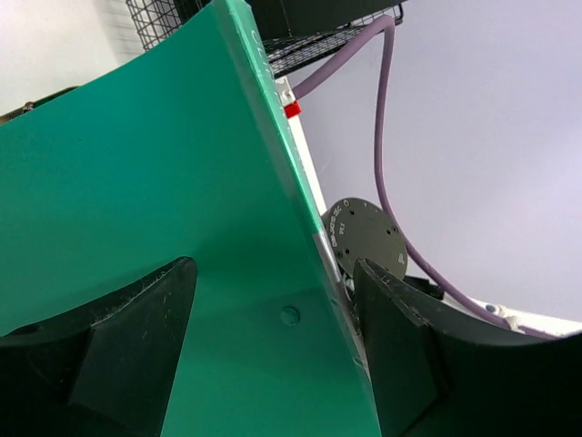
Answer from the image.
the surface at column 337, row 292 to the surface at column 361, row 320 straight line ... 1.5 cm
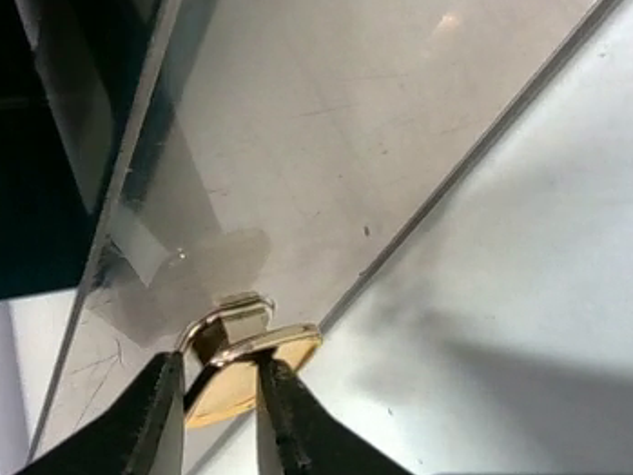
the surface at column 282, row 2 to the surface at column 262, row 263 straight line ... 7.3 cm
